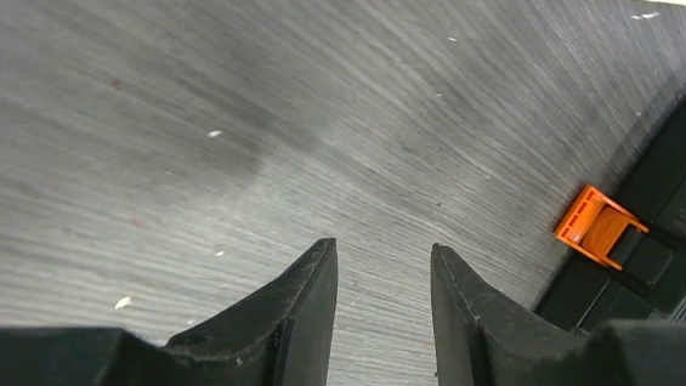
* **the orange latch z-depth:** 30 cm
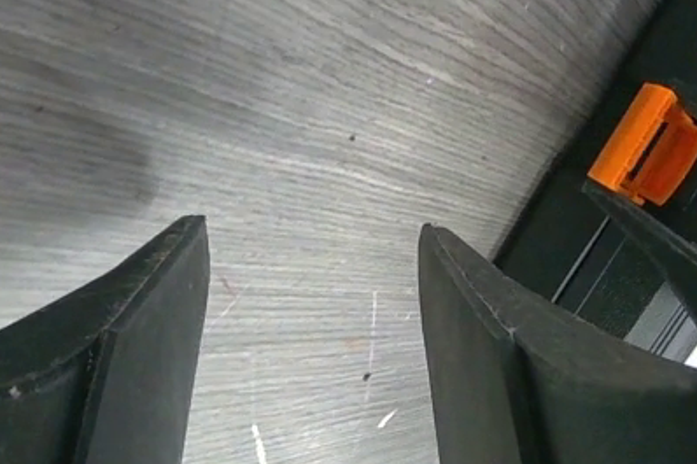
* **the orange latch z-depth:** 24 cm
